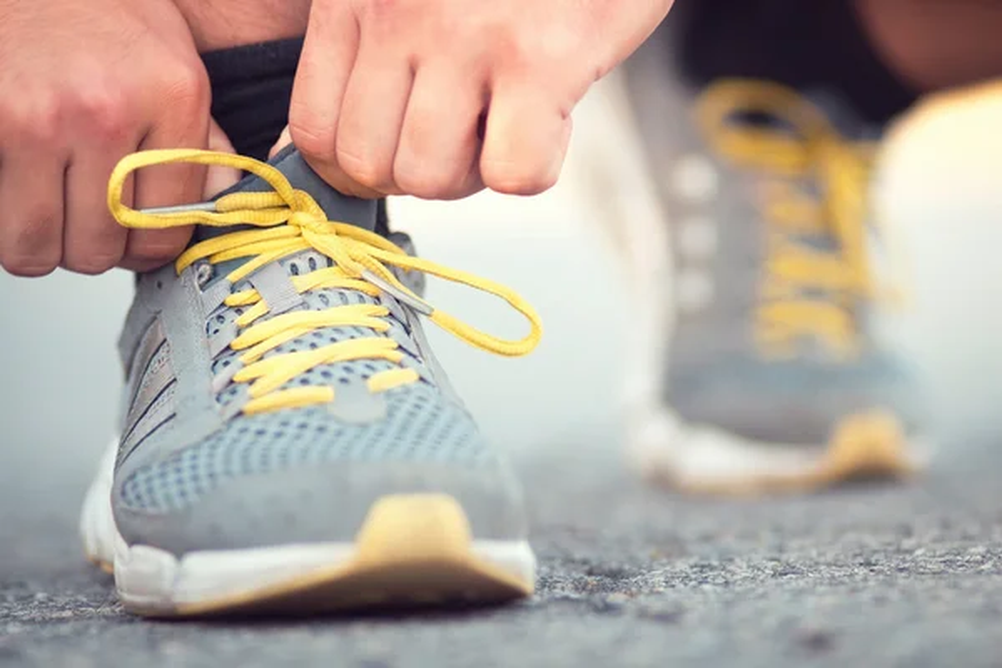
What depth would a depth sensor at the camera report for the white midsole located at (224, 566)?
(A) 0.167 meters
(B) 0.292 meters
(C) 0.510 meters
C
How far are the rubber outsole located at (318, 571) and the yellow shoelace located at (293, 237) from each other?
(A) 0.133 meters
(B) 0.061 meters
A
